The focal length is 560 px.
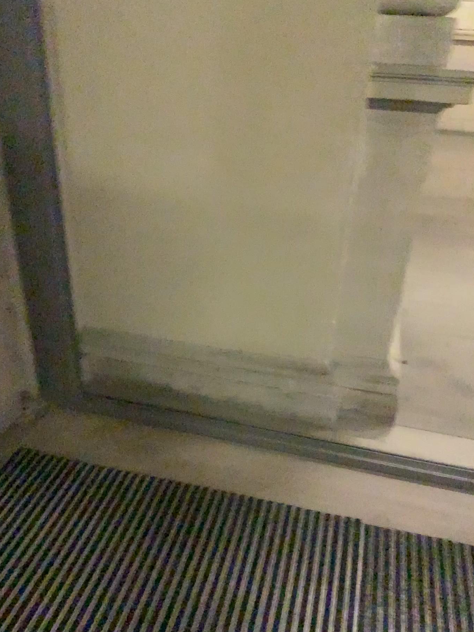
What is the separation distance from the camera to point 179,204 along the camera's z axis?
205 cm

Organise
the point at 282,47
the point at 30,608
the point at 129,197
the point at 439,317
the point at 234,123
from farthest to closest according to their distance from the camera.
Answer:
the point at 439,317, the point at 129,197, the point at 234,123, the point at 282,47, the point at 30,608

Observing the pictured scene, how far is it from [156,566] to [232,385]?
828 millimetres

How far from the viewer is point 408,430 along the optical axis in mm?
2249

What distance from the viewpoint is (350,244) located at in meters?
2.05

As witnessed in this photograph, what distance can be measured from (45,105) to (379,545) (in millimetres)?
1726

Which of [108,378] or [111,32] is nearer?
[111,32]

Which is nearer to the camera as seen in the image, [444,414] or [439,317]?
[444,414]

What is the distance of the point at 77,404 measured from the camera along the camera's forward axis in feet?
7.55

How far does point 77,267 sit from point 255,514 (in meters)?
1.20

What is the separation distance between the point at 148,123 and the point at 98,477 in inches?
49.2

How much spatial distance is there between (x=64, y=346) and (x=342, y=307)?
1110mm

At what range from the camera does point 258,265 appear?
2084mm

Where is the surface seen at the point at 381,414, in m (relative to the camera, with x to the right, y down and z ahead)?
(0.59, 0.41, 2.28)

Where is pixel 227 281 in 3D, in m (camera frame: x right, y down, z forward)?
(-0.04, -0.13, 2.15)

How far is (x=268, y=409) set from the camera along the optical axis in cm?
229

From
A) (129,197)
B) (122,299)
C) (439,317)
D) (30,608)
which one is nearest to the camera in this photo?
(30,608)

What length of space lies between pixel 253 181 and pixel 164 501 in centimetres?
113

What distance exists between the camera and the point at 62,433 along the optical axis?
7.04 ft

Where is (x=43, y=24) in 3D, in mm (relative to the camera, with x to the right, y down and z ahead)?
(-612, -924, 1757)

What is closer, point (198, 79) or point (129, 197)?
point (198, 79)

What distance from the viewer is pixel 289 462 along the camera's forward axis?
6.71 ft

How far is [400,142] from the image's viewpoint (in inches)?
72.3
